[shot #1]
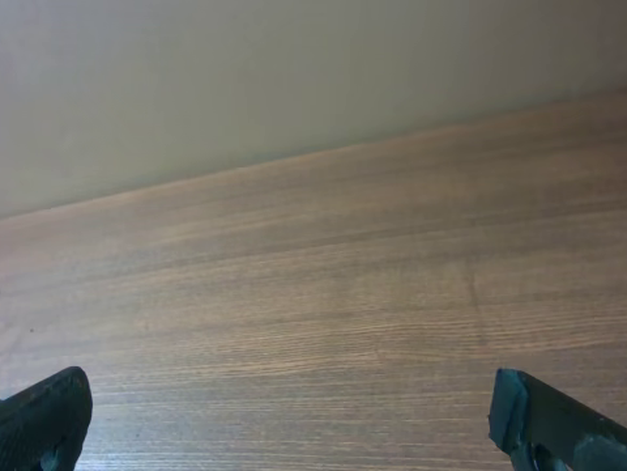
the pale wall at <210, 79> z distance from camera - 57.9cm
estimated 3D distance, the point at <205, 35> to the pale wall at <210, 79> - 5.7cm
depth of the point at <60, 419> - 8.0cm
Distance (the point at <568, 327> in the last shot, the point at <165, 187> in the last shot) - 55.9cm
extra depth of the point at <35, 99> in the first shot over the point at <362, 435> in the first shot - 34.6cm
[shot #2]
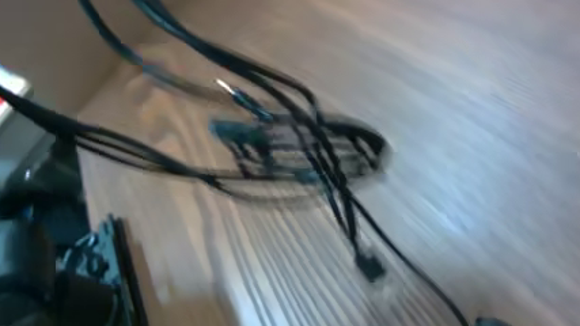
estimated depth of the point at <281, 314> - 34.1cm
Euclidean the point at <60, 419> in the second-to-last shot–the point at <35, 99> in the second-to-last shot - 68.1cm
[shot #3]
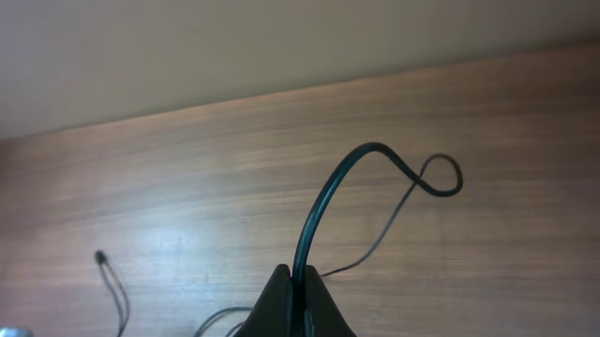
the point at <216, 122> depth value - 65.8cm
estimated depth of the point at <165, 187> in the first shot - 65.1cm
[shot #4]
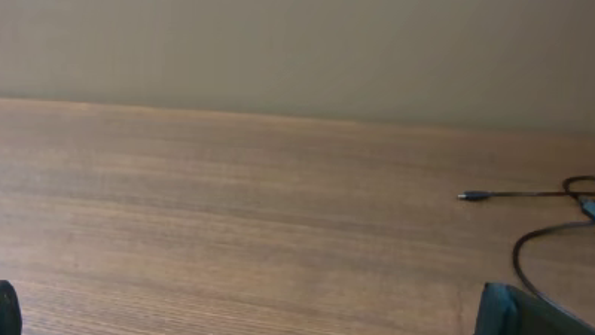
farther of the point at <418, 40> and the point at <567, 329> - the point at <418, 40>
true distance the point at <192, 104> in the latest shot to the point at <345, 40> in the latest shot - 22.8cm
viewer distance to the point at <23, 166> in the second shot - 222.5cm
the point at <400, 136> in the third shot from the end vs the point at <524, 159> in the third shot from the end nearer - the point at <524, 159> in the third shot from the end
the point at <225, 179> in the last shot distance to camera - 49.5cm
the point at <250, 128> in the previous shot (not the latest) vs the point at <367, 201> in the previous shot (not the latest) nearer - the point at <367, 201> in the previous shot (not the latest)
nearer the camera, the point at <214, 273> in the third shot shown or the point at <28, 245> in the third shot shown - the point at <214, 273> in the third shot shown
